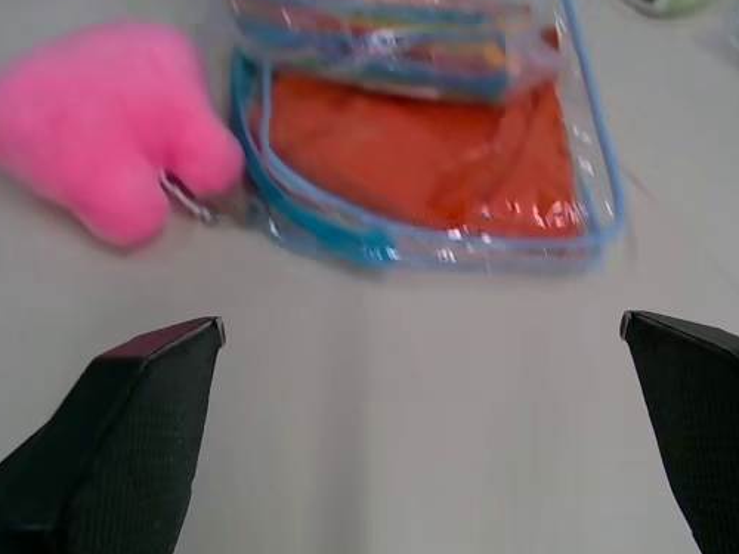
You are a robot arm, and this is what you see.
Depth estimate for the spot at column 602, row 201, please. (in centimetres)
32.2
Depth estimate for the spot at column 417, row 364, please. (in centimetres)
24.7
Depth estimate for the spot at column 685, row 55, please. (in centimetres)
44.0
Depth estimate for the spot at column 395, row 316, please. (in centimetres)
25.9
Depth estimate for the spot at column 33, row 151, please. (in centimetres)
23.1
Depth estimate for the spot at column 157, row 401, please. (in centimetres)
7.7
